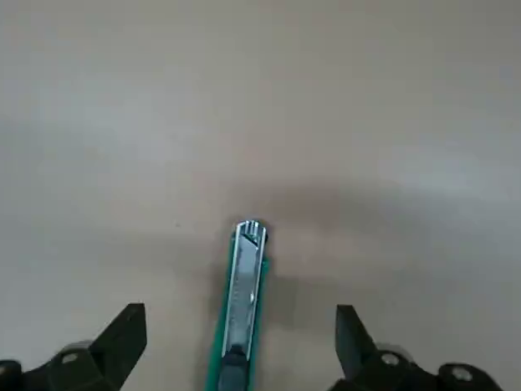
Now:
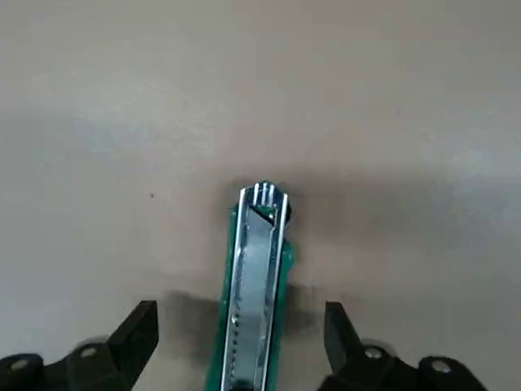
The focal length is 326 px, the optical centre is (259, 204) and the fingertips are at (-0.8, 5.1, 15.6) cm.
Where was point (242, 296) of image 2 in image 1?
[238, 288]
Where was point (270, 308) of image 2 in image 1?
[255, 298]
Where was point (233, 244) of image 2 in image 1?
[232, 258]
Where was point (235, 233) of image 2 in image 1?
[233, 252]
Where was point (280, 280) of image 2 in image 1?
[261, 281]
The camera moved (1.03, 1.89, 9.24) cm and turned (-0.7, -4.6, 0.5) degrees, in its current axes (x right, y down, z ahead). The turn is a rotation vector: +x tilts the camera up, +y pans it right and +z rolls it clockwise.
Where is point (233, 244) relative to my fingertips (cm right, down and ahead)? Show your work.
Match in image 1: (232, 258)
Lens distortion: small
Without the rotation = (232, 258) rotated by (0.7, 4.6, -0.5) degrees = (259, 254)
Parallax in x = 259 - 233 = 26 px
Pixels from centre = 259 - 259 = 0 px
Depth = (focal length * move right - pixels from centre * move ahead) / parallax = (326 * 1.03 - 0 * 9.24) / 26 = (335.78 - 0) / 26 = 335.78 / 26 = 12.9 cm
Right of the camera = (x - centre x) * depth / focal length = (233 - 259) * 12.9 / 326 = -1.0 cm
Down from the camera = (y - centre y) * depth / focal length = (244 - 204) * 12.9 / 326 = 1.6 cm
Offset = (right, down, depth) - fingertips = (-1.0, 1.6, 12.9) - (-0.8, 5.1, 15.6) = (-0.2, -3.5, -2.7) cm
Would closing now pinch that exact spot? no
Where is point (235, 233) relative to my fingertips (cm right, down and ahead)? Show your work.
Match in image 1: (233, 252)
Lens distortion: small
Without the rotation = (233, 252) rotated by (0.7, 4.6, -0.5) degrees = (260, 248)
Parallax in x = 260 - 235 = 25 px
Pixels from centre = 260 - 259 = 1 px
Depth = (focal length * move right - pixels from centre * move ahead) / parallax = (326 * 1.03 - 1 * 9.24) / 25 = (335.78 - 9.24) / 25 = 326.54 / 25 = 13.1 cm
Right of the camera = (x - centre x) * depth / focal length = (235 - 259) * 13.1 / 326 = -1.0 cm
Down from the camera = (y - centre y) * depth / focal length = (233 - 204) * 13.1 / 326 = 1.2 cm
Offset = (right, down, depth) - fingertips = (-1.0, 1.2, 13.1) - (-0.8, 5.1, 15.6) = (-0.2, -3.9, -2.5) cm
Would closing now pinch that exact spot? no
